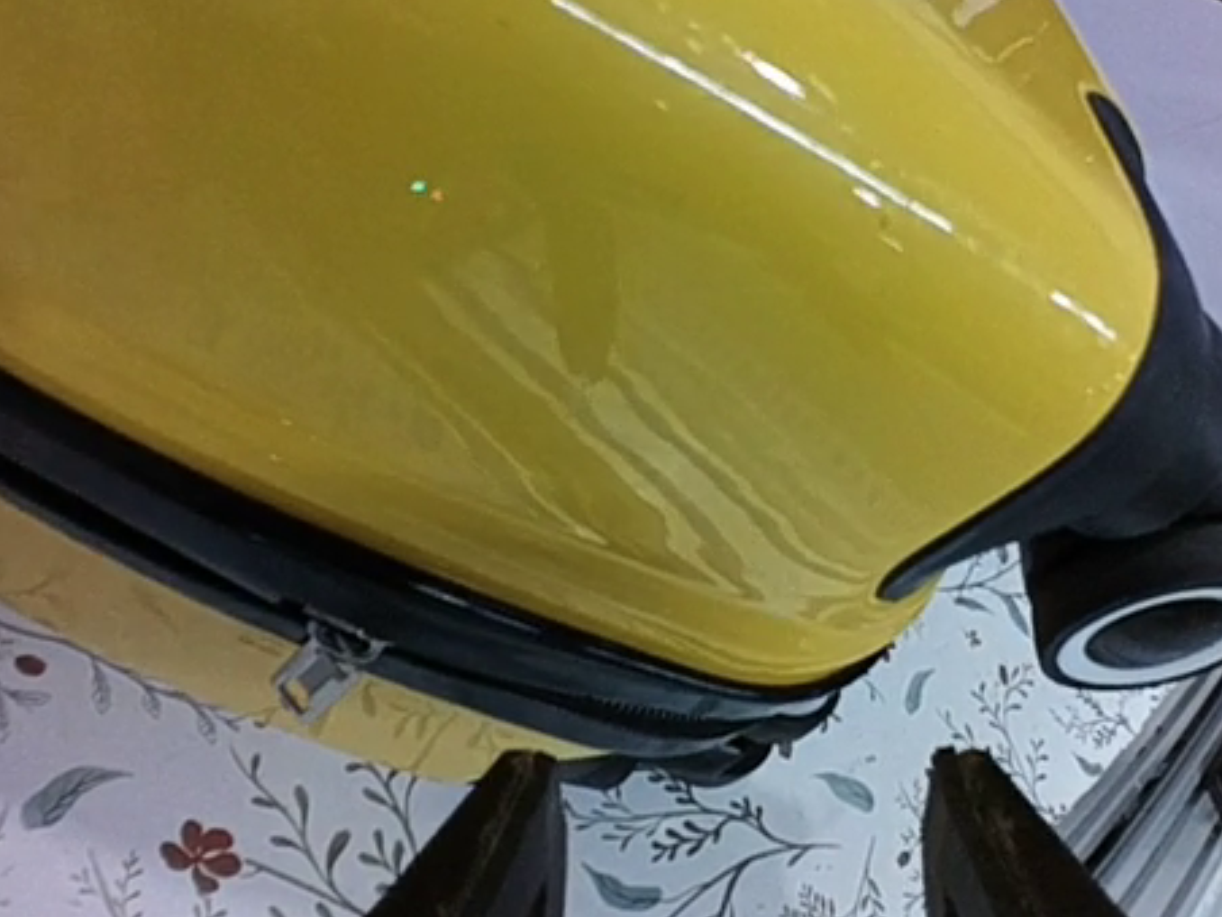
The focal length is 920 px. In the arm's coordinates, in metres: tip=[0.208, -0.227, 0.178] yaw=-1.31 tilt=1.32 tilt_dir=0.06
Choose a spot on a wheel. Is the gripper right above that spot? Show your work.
Wheel: pixel (1150, 609)
Where the gripper would land: (325, 908)
Error right in the image ≈ 0.095 m
Error up in the image ≈ 0.048 m
Image right, in the arm's axes = (cos(yaw), sin(yaw)) = (cos(-1.31), sin(-1.31)) = (0.258, -0.966)
Image up, in the arm's axes = (-sin(yaw), cos(yaw)) = (0.966, 0.258)
Move = error right · image right + error up · image up = 0.095 · (0.258, -0.966) + 0.048 · (0.966, 0.258) = (0.071, -0.079) m
New position = tip + move = (0.208, -0.227) + (0.071, -0.079) = (0.279, -0.306) m
Distance to move = √(0.071² + (-0.079)²) = 0.106 m
Lined up (within 0.02 m)? 0.106 ≥ 0.02, so no
